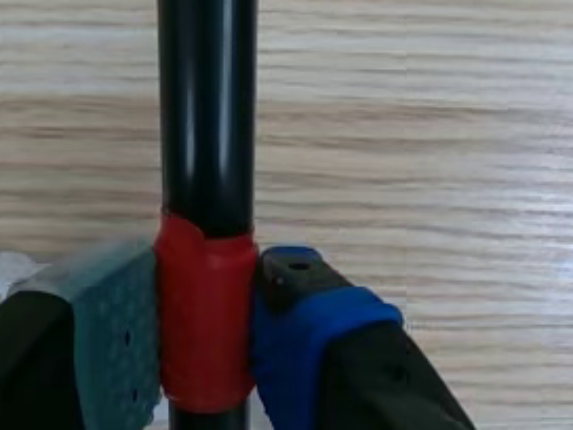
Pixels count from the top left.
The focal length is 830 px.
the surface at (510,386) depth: 22.6 cm
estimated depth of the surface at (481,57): 19.6 cm
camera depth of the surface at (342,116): 19.5 cm
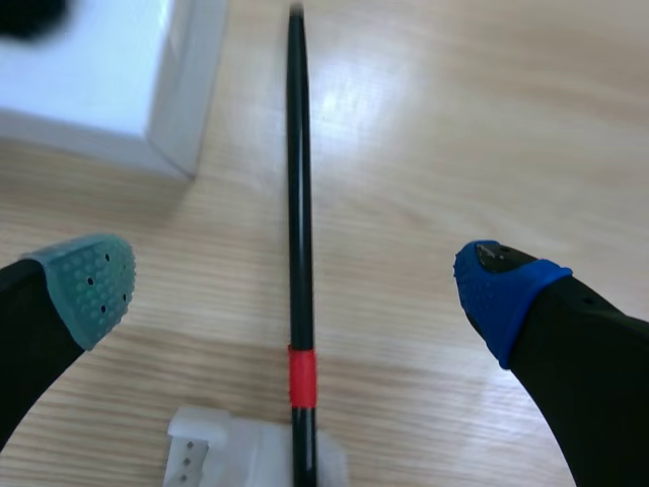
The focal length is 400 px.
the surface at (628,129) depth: 25.5 cm
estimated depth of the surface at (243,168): 22.1 cm
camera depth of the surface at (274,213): 22.2 cm
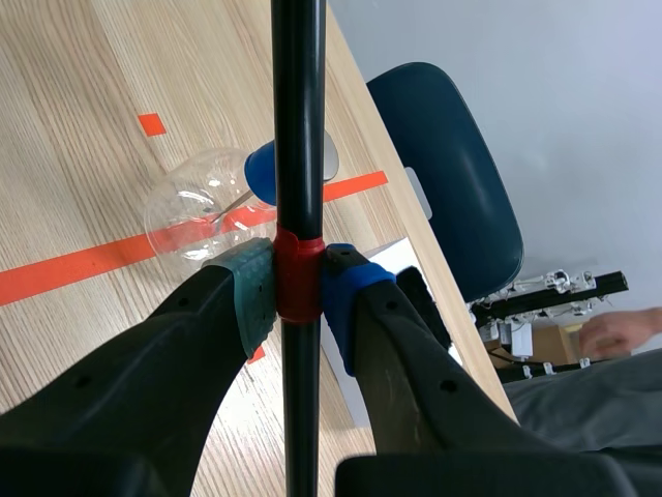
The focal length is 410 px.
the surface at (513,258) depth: 71.1 cm
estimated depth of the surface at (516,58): 116.6 cm
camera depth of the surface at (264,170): 26.0 cm
